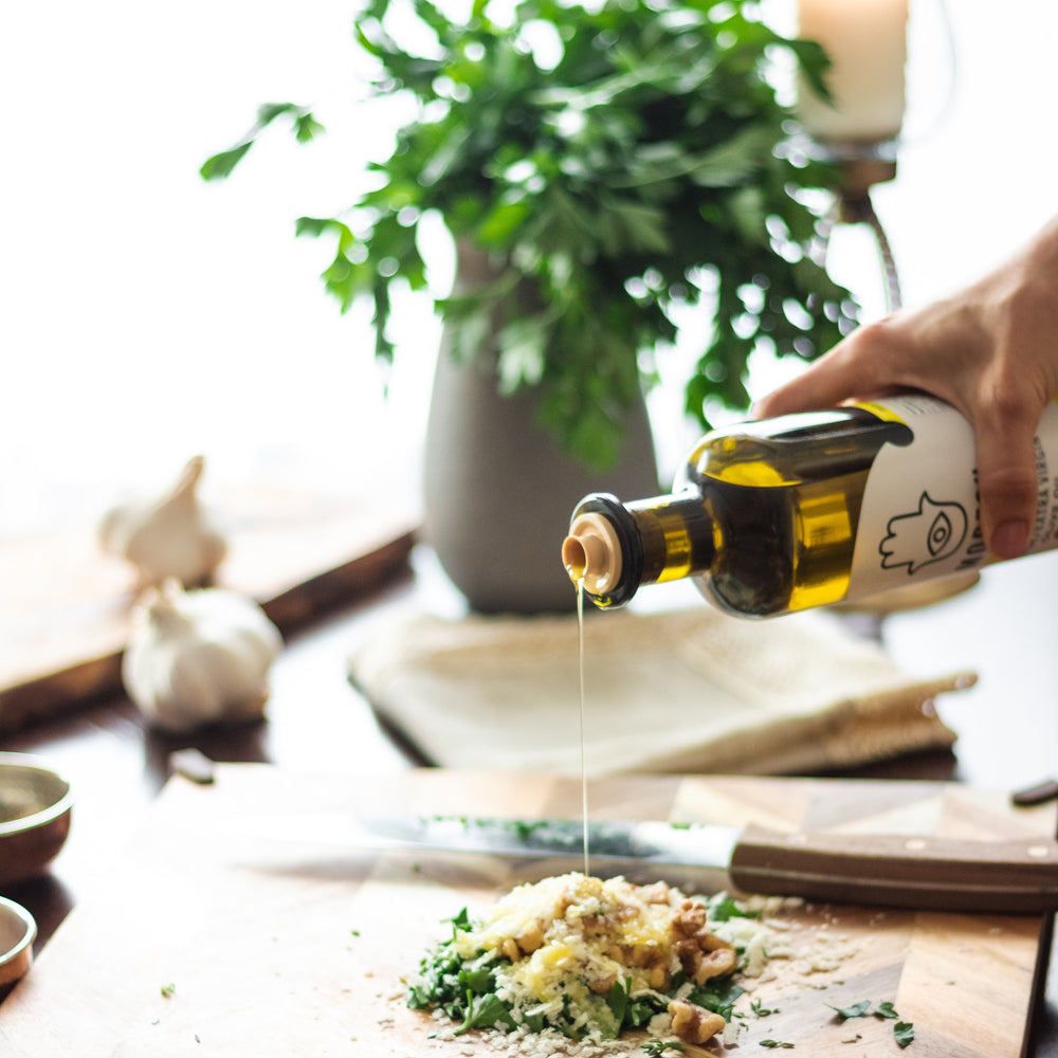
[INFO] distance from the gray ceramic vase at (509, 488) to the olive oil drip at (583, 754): 192 millimeters
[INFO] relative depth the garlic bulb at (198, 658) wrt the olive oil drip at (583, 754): 112 millimeters
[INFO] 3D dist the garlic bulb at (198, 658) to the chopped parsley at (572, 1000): 262 millimeters
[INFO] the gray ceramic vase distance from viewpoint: 824 millimeters
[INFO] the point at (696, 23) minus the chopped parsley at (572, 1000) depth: 209 millimeters
